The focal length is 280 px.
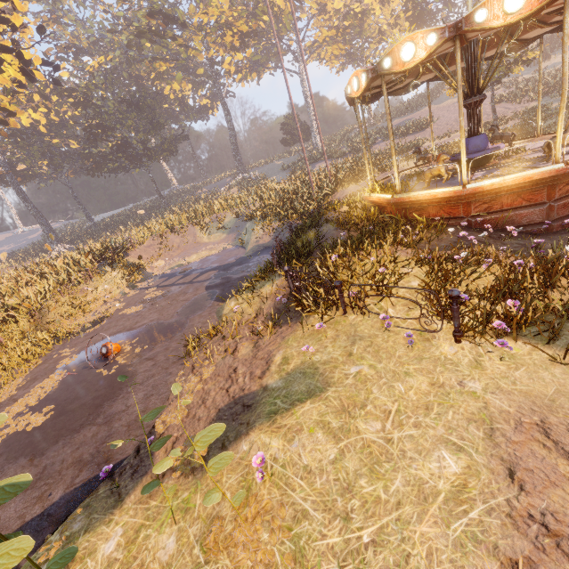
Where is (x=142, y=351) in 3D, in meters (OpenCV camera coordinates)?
(-4.24, 1.99, 8.53)

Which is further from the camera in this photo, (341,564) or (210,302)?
(210,302)

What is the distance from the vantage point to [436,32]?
6.45 metres

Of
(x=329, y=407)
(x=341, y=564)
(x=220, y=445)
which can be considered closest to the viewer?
(x=341, y=564)

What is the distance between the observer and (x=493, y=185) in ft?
23.7

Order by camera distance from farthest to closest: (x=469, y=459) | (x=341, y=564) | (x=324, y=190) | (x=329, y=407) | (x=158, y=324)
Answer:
(x=324, y=190)
(x=158, y=324)
(x=329, y=407)
(x=469, y=459)
(x=341, y=564)

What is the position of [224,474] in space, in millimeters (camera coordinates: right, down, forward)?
(-793, 2517, 3789)

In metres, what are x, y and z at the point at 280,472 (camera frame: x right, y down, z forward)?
(-0.05, 2.24, 3.41)

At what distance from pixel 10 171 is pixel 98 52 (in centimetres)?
3533

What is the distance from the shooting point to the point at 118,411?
619cm

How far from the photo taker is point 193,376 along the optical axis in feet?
20.7

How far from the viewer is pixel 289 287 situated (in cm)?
779

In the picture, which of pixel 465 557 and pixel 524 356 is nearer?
pixel 465 557

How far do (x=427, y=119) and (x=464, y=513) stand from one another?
3458 centimetres

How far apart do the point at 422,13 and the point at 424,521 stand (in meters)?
45.2

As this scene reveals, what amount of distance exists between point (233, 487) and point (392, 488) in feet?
6.17

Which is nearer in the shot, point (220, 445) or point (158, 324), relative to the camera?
point (220, 445)

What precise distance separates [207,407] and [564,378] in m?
5.27

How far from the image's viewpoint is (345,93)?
9.79 metres

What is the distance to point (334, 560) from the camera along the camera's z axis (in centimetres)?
251

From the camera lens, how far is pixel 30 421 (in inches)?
268

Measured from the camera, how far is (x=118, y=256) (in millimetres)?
18431

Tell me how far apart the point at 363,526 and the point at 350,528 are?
5.0 inches
